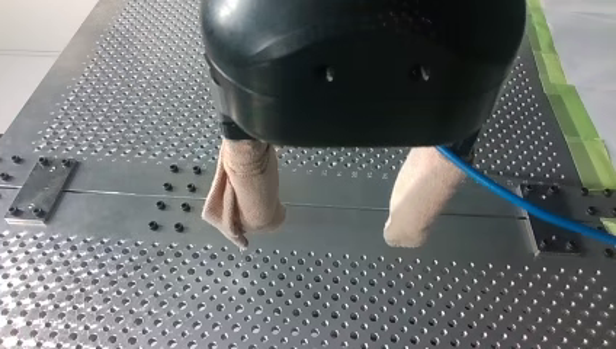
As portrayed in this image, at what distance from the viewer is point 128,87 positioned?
690 mm

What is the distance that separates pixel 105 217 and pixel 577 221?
0.572m

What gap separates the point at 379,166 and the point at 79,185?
1.282ft

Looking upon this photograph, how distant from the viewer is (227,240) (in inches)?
20.31

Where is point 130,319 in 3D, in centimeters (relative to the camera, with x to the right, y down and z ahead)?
(-18.8, 13.4, 45.5)

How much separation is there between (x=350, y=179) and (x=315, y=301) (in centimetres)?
17.7

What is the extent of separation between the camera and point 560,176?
58.7 cm

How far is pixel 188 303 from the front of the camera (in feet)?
1.535

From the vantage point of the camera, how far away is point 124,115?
2.134 ft

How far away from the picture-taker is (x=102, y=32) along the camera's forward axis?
30.80 inches

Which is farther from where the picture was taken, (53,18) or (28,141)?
(53,18)

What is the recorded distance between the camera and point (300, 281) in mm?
485

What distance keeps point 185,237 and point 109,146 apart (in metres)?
0.198

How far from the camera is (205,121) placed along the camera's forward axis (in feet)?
2.118

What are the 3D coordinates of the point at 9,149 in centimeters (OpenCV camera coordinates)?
(-41.6, -5.4, 60.5)

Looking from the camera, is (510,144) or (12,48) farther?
(12,48)

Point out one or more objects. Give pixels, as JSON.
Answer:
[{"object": "cable", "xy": [525, 205]}]
